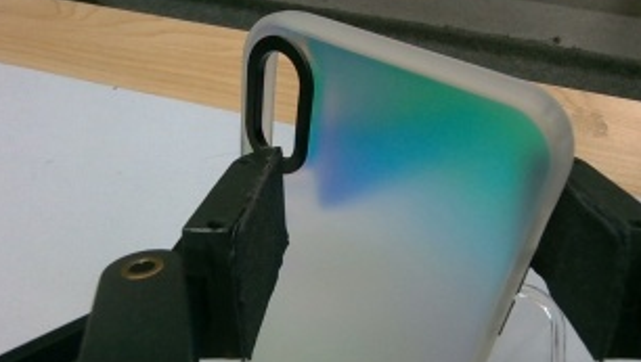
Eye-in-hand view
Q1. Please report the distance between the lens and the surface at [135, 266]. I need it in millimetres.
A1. Somewhere near 70 millimetres.

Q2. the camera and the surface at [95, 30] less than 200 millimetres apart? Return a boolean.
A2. False

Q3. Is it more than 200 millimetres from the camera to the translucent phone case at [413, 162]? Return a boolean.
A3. False

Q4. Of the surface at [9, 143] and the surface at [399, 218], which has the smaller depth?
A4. The surface at [399, 218] sits closer.

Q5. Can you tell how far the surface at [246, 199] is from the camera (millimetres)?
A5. About 80 millimetres from the camera.

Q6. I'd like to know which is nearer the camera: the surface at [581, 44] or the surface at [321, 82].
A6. Going with the surface at [321, 82].

